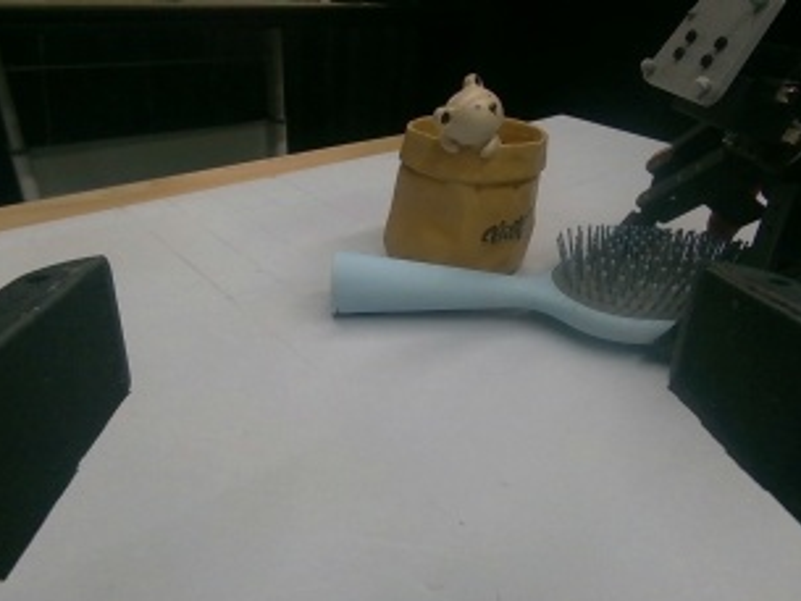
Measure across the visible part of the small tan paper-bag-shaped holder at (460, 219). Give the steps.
Physical span ≈ 7.3 cm
Edges: (397, 177), (534, 202)
Apparent span = √((534 - 397)² + (202 - 177)²) = 139 px
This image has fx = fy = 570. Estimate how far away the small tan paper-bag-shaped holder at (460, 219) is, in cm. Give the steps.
Depth = focal length × physical span / apparent span = 570 × 7.3 / 139 = 29.9 cm
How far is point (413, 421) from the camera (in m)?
0.219
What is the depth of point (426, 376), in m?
0.243
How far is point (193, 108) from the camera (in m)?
1.705
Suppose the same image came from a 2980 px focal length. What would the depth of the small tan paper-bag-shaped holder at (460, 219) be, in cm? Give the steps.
Depth = focal length × physical span / apparent span = 2980 × 7.3 / 139 = 156.5 cm
